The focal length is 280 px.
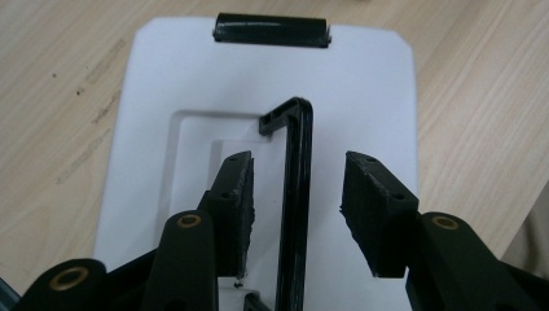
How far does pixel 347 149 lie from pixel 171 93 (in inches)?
4.20

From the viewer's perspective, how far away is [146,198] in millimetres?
154

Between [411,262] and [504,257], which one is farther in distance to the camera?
[504,257]

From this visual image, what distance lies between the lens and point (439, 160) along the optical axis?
7.23 inches

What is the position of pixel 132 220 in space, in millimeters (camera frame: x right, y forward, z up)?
(-77, 152, -35)

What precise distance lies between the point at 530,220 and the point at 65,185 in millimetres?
302

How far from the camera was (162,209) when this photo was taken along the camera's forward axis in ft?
0.506

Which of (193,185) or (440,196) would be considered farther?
(440,196)

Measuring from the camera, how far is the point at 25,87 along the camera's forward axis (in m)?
0.197

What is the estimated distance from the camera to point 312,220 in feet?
0.485

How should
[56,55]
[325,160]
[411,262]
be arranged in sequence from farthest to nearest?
1. [56,55]
2. [325,160]
3. [411,262]

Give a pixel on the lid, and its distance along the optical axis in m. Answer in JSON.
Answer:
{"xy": [363, 83], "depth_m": 0.165}

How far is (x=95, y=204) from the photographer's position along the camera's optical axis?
18.2cm

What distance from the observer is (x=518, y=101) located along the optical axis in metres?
0.189

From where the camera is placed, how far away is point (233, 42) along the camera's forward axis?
0.555ft

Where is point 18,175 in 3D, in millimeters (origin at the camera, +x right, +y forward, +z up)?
(-171, 186, -13)

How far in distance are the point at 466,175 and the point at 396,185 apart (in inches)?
5.47

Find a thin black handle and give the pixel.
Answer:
(297, 214)

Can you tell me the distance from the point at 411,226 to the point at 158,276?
6.0cm
